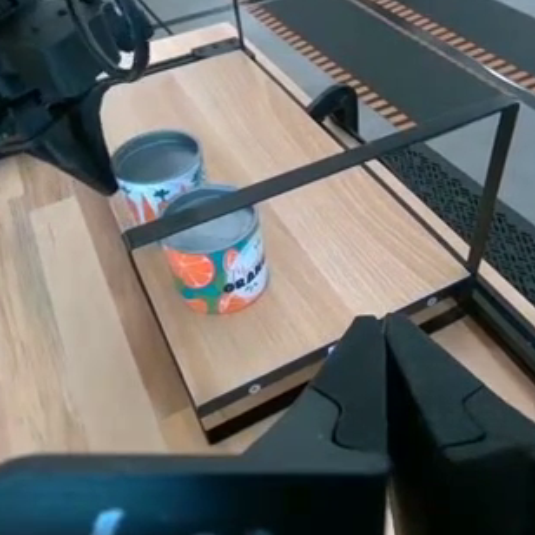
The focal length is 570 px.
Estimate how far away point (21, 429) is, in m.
0.366
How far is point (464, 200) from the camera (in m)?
0.915
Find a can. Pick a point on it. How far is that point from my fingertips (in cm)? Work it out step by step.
Where the fingertips would meet: at (373, 343), depth ≈ 10.9 cm
Can: at (158, 158), depth ≈ 40.4 cm
Ahead = object depth - fingertip depth = 40.4 - 10.9 = 29.5 cm
Right of the fingertips ≈ -12.5 cm
Down from the fingertips ≈ -8.2 cm
Total distance = sqrt(ahead^2 + right^2 + down^2) = sqrt(29.5^2 + (-12.5)^2 + (-8.2)^2) = 33.1 cm
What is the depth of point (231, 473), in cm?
3.5
